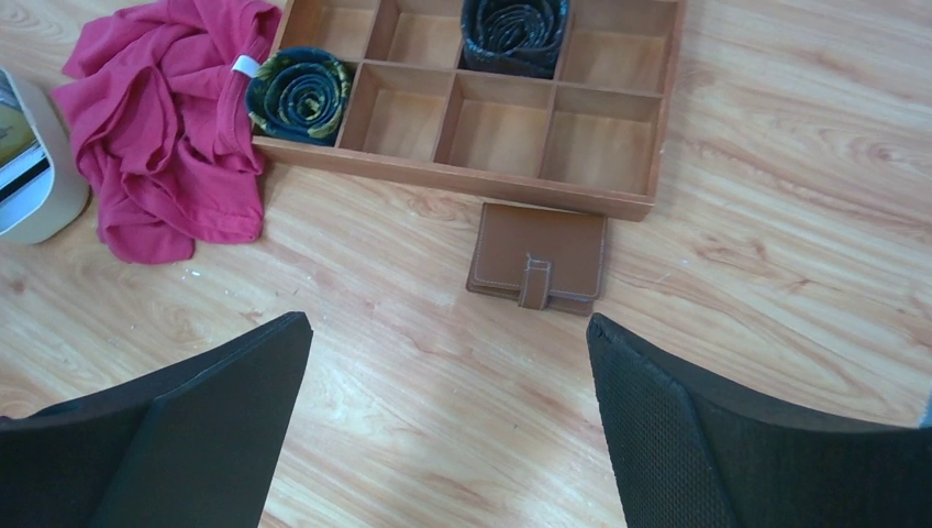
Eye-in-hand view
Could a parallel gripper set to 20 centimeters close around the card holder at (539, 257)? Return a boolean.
true
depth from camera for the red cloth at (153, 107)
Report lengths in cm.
42.9 centimeters
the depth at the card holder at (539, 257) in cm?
38.1 centimeters
